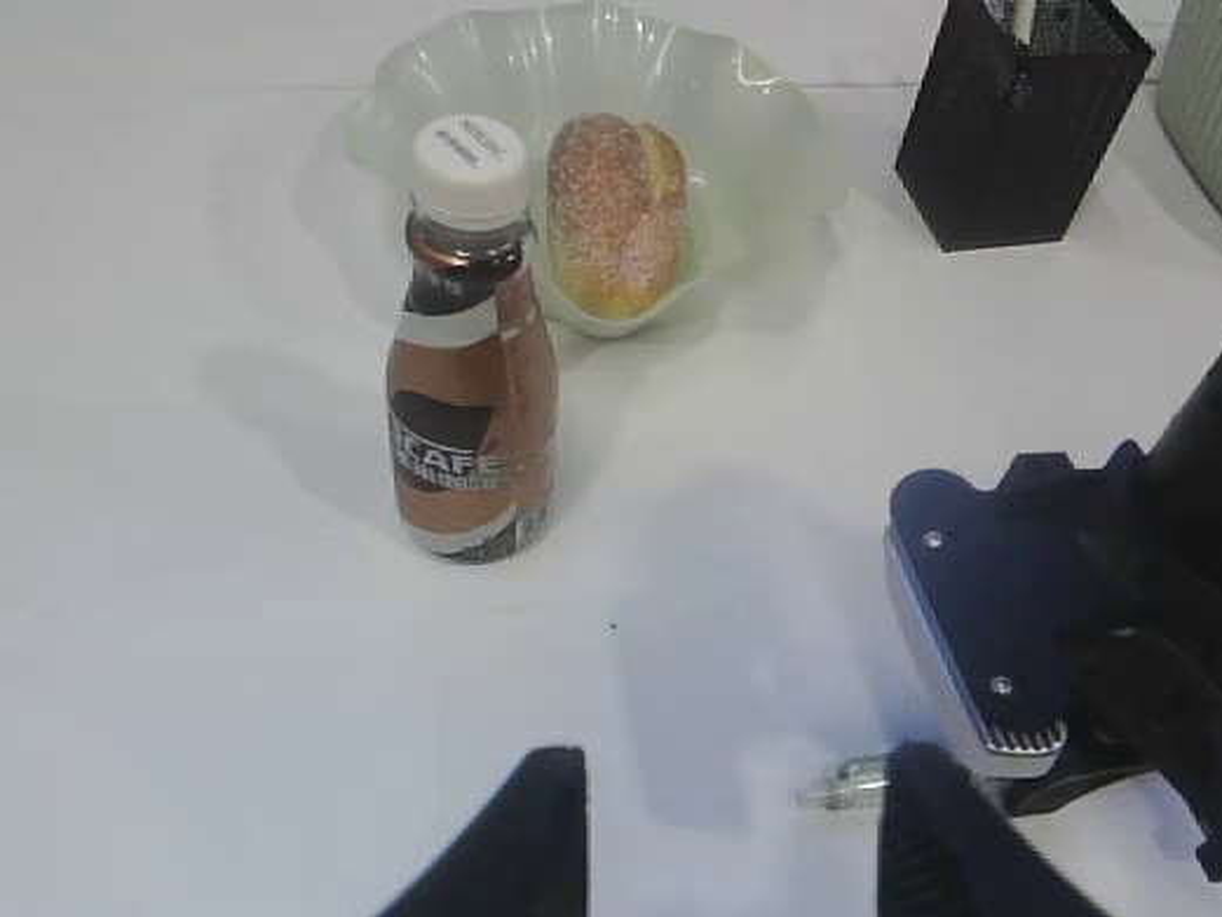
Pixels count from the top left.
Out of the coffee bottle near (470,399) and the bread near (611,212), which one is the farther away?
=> The bread.
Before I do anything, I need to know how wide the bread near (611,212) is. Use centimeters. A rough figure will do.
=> 6 centimeters.
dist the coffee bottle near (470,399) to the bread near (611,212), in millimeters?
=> 153 millimeters.
